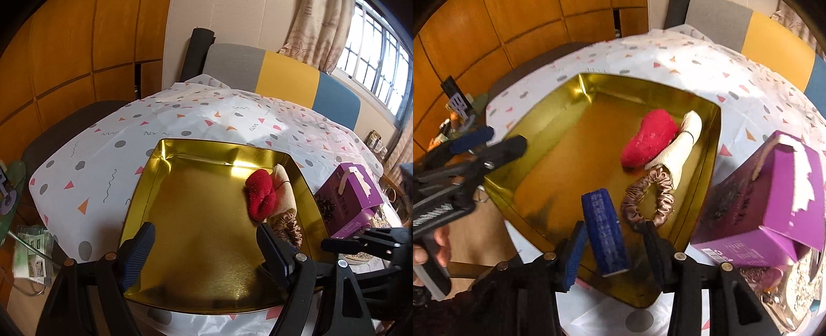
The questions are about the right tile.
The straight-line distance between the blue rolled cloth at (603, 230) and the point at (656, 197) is 9 centimetres.
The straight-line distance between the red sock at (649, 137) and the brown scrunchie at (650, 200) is 8 centimetres.
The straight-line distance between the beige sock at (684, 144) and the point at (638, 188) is 7 centimetres.
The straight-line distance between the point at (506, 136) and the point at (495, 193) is 9 centimetres.
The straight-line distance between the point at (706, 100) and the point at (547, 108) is 27 centimetres.
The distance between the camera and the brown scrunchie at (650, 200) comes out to 19 centimetres.
